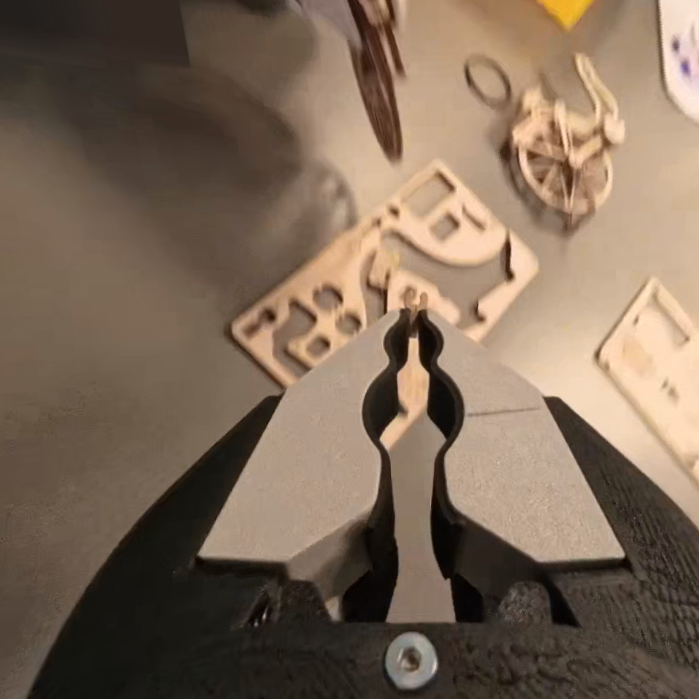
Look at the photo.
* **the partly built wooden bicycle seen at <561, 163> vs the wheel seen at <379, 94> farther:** partly built wooden bicycle
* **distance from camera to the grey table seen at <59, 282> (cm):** 20.0
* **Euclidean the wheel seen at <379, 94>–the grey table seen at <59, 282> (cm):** 15.0
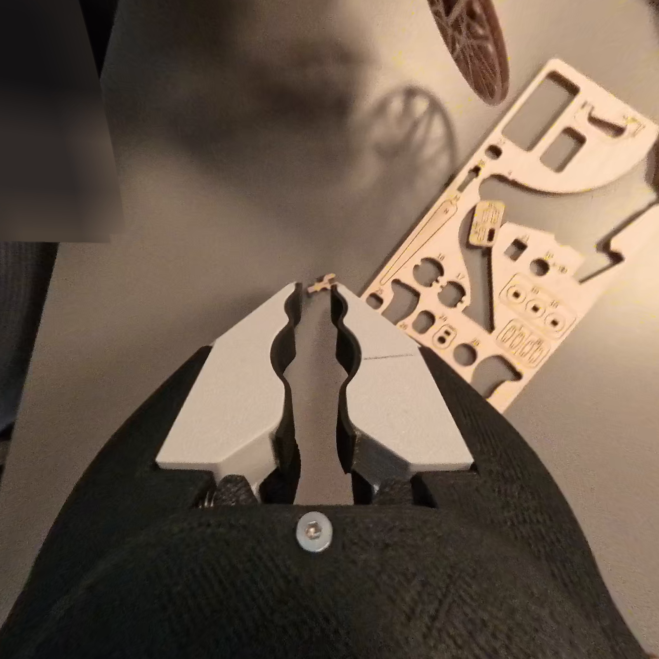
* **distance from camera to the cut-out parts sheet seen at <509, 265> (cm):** 15.7
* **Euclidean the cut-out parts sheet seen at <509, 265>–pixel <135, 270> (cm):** 19.8
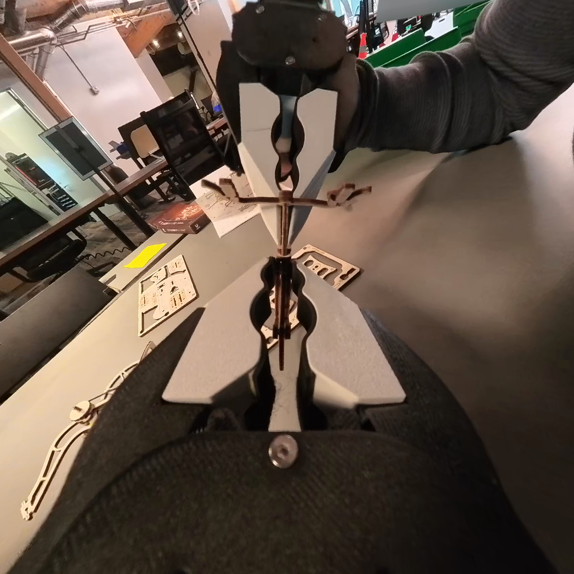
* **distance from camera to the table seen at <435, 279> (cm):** 19.9
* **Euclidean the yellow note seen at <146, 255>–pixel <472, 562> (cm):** 61.6
